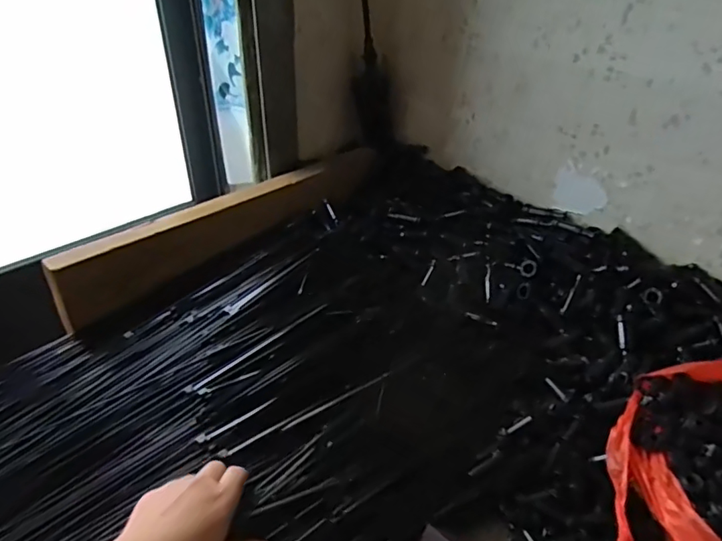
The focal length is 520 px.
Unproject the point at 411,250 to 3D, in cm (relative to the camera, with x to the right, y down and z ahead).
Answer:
(7.8, -3.1, 80.0)

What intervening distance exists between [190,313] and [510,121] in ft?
1.85

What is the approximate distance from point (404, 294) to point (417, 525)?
0.952ft

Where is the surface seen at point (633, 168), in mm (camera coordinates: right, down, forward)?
(381, -143, 730)

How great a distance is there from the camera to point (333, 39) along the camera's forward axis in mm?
848

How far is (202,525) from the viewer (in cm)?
39.0

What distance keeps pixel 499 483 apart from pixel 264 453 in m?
0.23

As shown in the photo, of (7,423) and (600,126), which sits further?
(600,126)

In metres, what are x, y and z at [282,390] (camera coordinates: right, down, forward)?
(-0.084, 0.129, 0.556)

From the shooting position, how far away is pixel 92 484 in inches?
19.44

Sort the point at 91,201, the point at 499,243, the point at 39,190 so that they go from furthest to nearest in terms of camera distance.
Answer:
1. the point at 91,201
2. the point at 39,190
3. the point at 499,243

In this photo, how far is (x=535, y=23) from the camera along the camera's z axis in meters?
0.73

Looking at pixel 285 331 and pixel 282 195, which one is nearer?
pixel 285 331

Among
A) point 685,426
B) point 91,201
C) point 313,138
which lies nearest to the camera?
point 685,426

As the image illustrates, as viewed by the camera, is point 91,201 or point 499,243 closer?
point 499,243

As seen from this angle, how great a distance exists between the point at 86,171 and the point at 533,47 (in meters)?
1.15

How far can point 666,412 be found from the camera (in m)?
0.50

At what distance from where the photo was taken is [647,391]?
516 millimetres

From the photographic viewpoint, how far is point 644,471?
46.8cm

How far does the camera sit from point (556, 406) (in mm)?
562

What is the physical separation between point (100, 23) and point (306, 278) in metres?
1.09

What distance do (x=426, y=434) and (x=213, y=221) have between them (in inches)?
17.20

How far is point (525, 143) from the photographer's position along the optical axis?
0.82 meters
